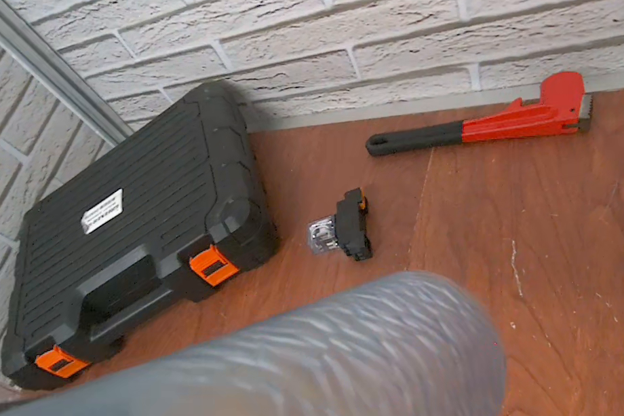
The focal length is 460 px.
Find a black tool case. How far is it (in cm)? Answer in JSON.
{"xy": [157, 223], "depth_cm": 52.9}
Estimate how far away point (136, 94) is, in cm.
73.6
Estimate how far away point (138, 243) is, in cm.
52.8
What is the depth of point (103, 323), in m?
0.54
